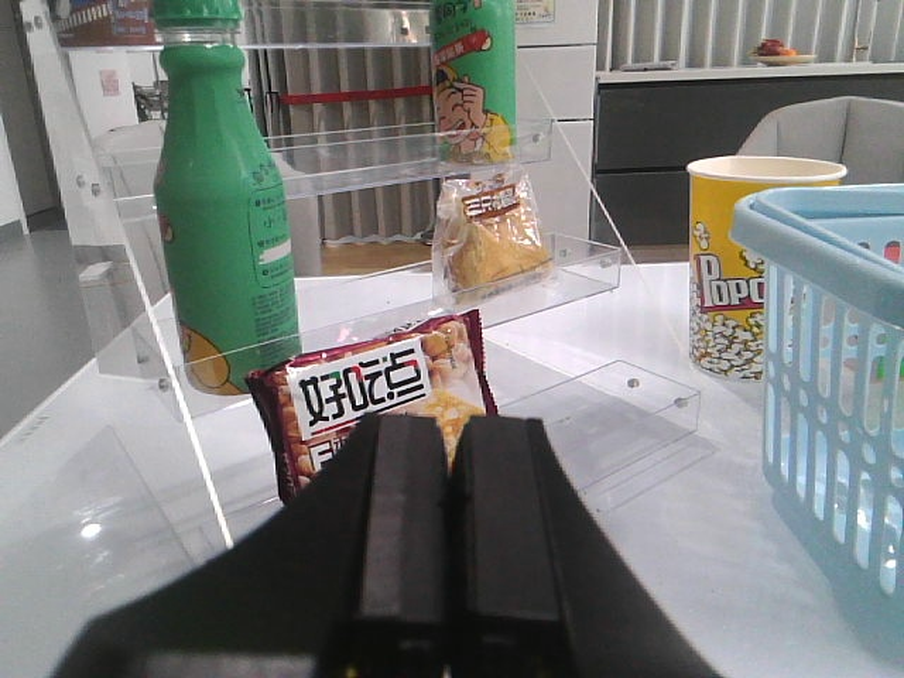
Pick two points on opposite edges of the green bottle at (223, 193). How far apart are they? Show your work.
Actual size ≈ 6.5 cm
Edge pixels: (154, 203), (284, 186)
Apparent size = √((284 − 154)² + (203 − 186)²) = 131 px
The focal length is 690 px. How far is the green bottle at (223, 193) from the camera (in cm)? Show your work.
Depth = focal length × actual size ÷ apparent size = 690 × 6.5 ÷ 131 = 34.2 cm
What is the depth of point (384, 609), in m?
0.072
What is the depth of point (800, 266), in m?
0.325
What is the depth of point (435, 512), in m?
0.090
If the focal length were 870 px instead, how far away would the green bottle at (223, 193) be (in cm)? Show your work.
Depth = focal length × actual size ÷ apparent size = 870 × 6.5 ÷ 131 = 43.2 cm
